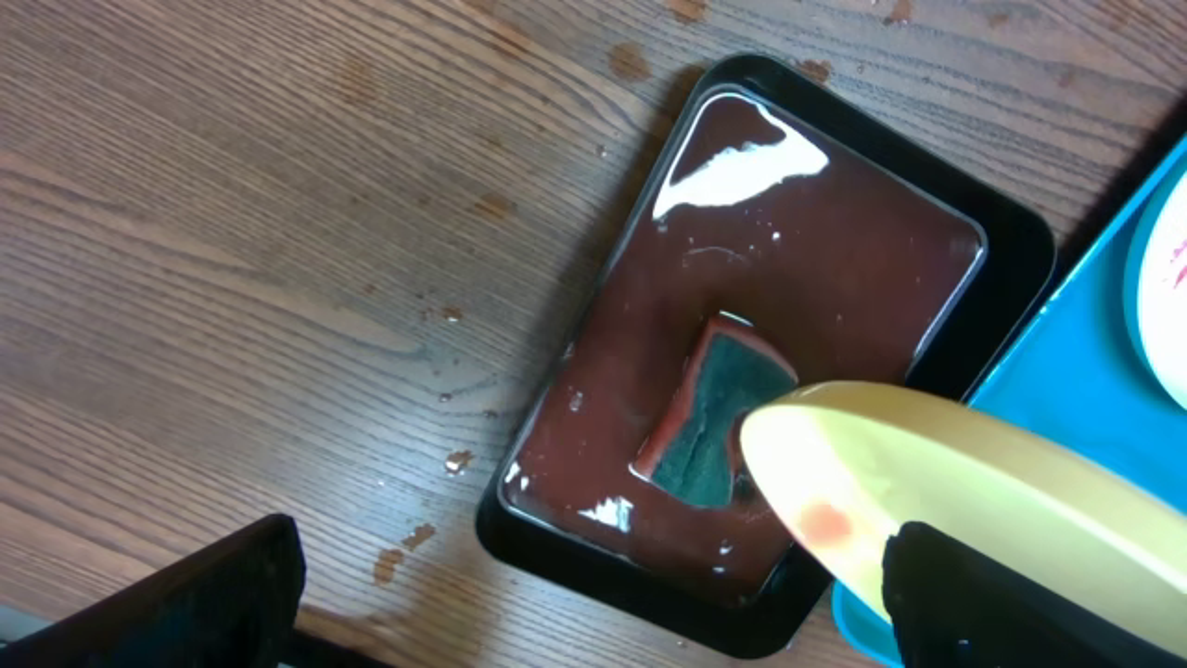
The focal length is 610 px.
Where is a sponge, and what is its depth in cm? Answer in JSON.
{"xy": [739, 377], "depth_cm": 30.6}
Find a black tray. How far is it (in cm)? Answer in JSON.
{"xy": [748, 631], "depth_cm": 35.0}
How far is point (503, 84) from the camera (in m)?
0.288
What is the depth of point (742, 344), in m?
0.303
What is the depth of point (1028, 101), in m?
0.294
